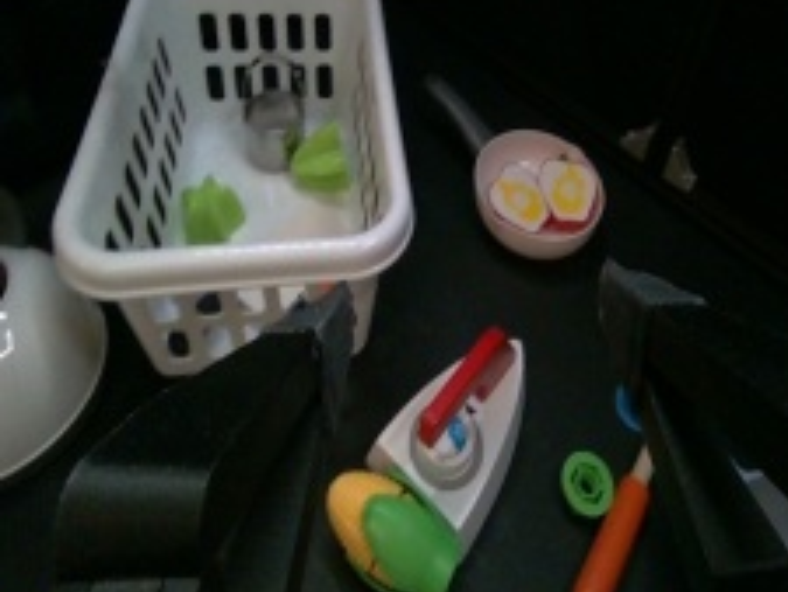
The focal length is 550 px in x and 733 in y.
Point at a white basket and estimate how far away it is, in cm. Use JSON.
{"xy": [218, 138], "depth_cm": 53.3}
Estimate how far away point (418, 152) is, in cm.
56.0
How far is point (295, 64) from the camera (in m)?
0.538
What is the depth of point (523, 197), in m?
0.499
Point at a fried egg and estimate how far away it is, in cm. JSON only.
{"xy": [537, 187], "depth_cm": 50.9}
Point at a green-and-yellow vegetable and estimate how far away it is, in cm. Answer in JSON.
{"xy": [408, 534], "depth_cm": 28.9}
